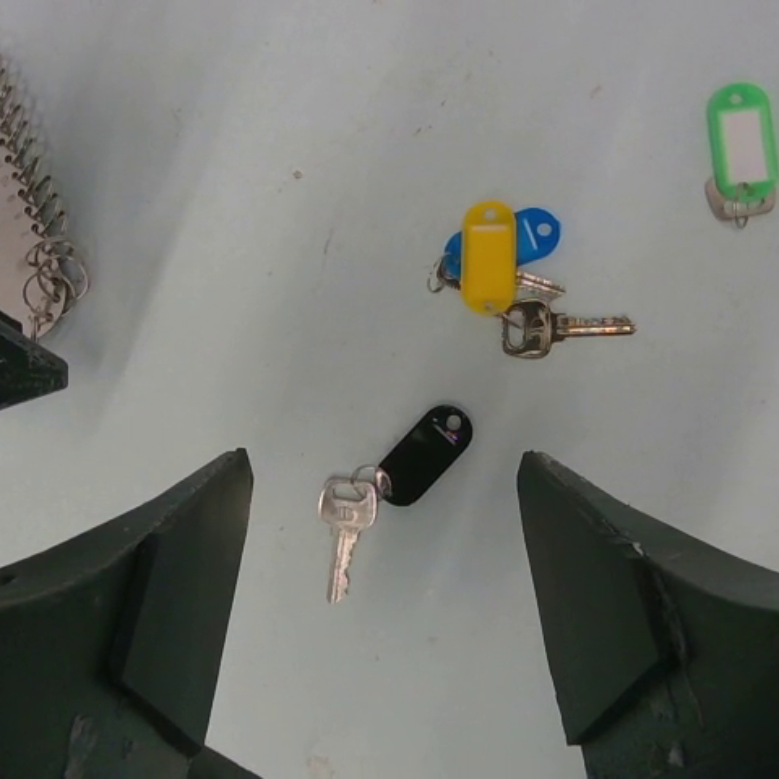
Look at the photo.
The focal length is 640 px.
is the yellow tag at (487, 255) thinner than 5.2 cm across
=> Yes.
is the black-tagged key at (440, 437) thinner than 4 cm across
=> Yes.
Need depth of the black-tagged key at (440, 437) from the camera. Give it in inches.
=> About 10.3 in.
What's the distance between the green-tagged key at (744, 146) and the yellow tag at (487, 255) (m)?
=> About 0.109 m.
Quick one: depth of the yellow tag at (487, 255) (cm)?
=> About 25.9 cm.
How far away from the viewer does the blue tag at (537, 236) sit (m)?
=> About 0.262 m.
